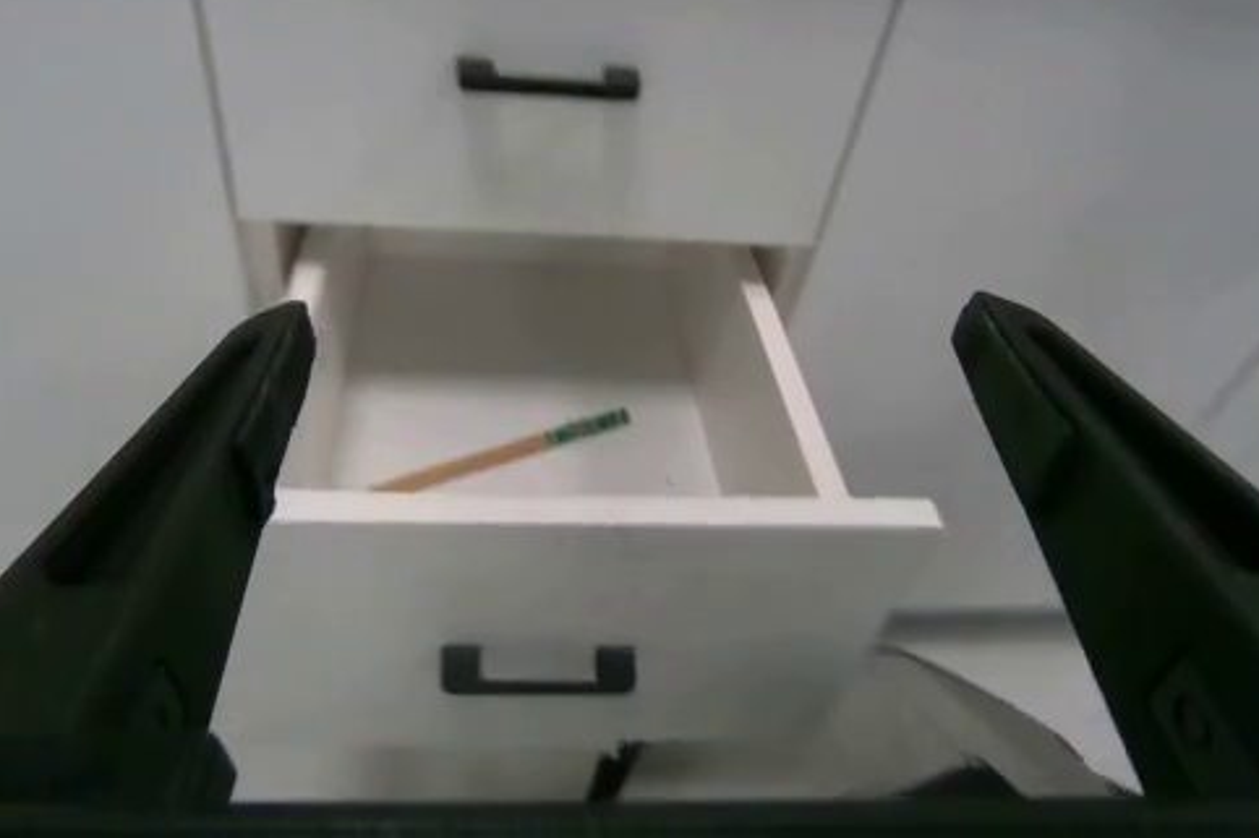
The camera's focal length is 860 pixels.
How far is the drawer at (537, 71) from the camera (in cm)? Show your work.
Physical size: about 36.2 cm
Edge pixels: (218, 71), (865, 71)
Size in pixels = 865 - 218 = 647 px
Depth = focal length * physical size / size in pixels = 860 * 36.2 / 647 = 48.1 cm
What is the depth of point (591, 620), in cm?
43.6
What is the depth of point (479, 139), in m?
0.50
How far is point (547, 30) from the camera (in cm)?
46.4
